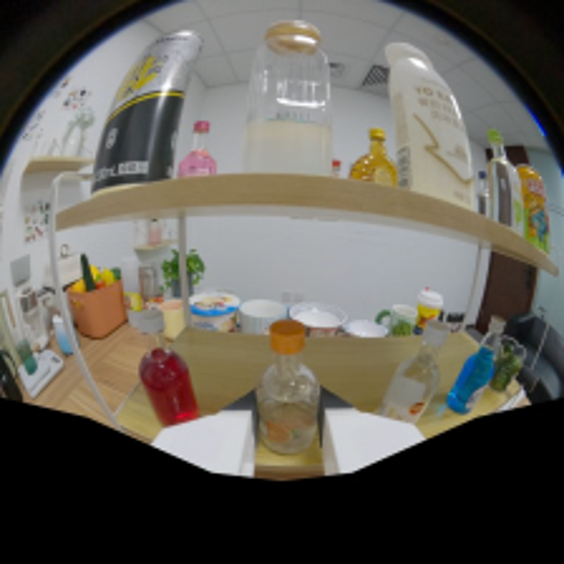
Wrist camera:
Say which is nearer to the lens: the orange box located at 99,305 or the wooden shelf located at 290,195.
wooden shelf
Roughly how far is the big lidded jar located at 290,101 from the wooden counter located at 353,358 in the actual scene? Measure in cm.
26.1
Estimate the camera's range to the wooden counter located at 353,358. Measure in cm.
24.8
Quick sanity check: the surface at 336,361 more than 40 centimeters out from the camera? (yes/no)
No.
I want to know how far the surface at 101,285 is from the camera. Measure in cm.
46.4
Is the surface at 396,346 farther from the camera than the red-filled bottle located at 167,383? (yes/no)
Yes.
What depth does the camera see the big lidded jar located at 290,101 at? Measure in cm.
7.6
